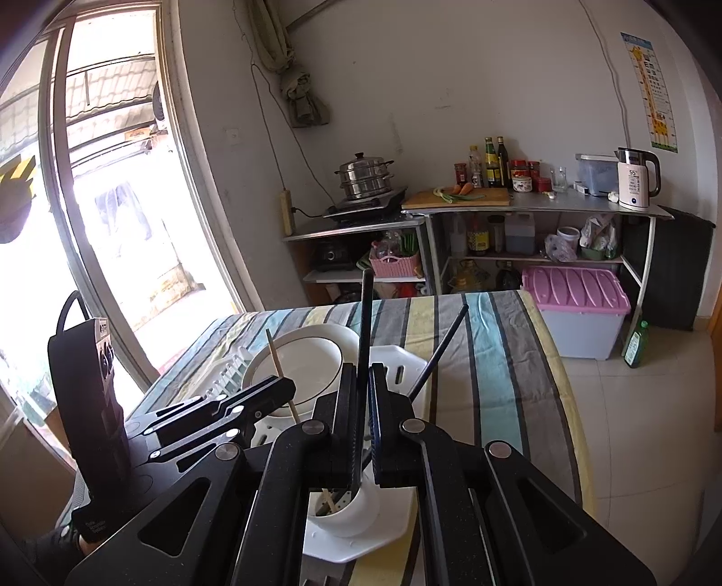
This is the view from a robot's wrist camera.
How much distance separates the camera from the spot at pixel column 128, row 254?
A) 6.3 ft
B) 3.0 ft
C) 1.5 ft
D) 13.1 ft
A
Camera distance of the spot at pixel column 334, row 113?
A) 2.5 ft
B) 4.4 ft
B
the spot at pixel column 393, row 305 vs the spot at pixel column 322, row 292, which is further away
A) the spot at pixel column 393, row 305
B) the spot at pixel column 322, row 292
B
How far is the spot at pixel column 490, row 331 from where the picture was taken?
A) 1.3 ft
B) 0.8 ft
A
The spot at pixel column 414, row 126: how much farther than the spot at pixel column 484, row 434?
A) 3.2 ft
B) 1.4 ft
C) 2.2 ft
A
How distant is the spot at pixel column 490, row 331 from the spot at pixel column 414, row 126?
A) 4.3 ft
B) 2.1 ft
A
How far apart are the spot at pixel column 322, row 292 and the spot at pixel column 484, row 434 in real space, point to point?
A) 2.2 ft
B) 10.4 ft
C) 4.8 ft
C
